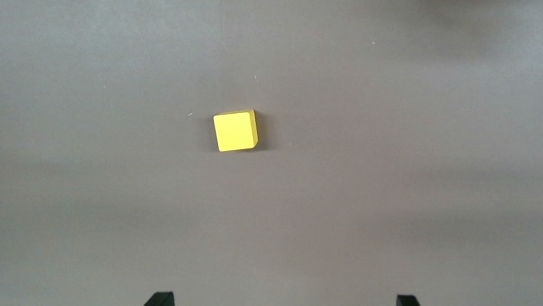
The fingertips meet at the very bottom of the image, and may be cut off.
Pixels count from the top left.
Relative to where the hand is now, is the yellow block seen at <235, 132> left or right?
left
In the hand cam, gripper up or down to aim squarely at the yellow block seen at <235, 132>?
up
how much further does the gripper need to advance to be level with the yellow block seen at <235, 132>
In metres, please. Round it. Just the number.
0.37
